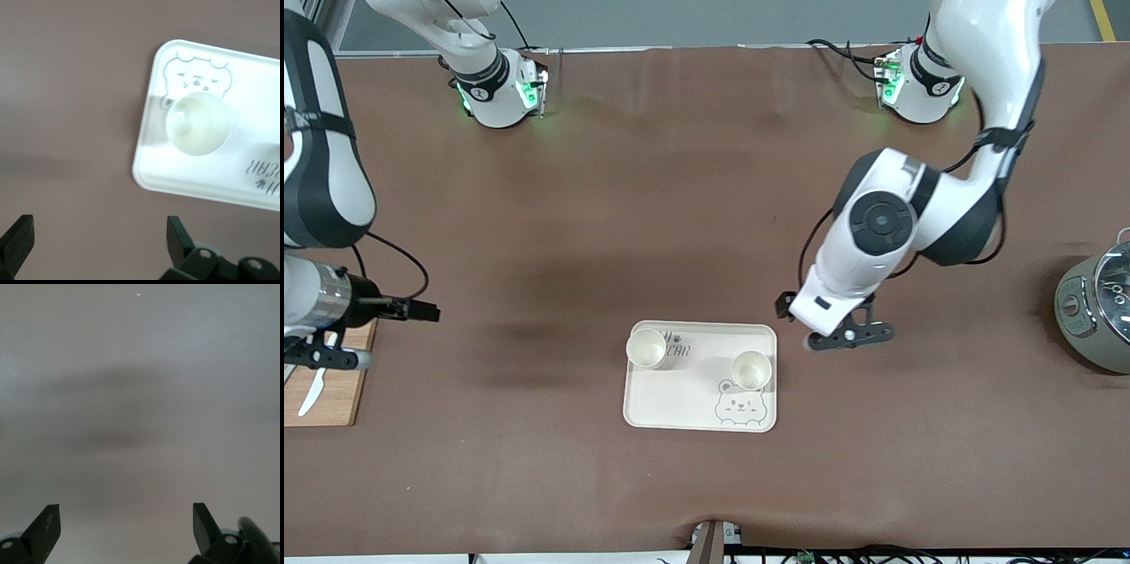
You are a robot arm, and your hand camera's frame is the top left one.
Looking through the wrist camera, the vertical separation between the gripper's forward line and the tray at (264,111) is 3.7 in up.
Relative to the gripper, the tray at (264,111) is on the right.
Measured along the approach axis, the fingertips are short of the tray at (264,111) by 7.2 in.
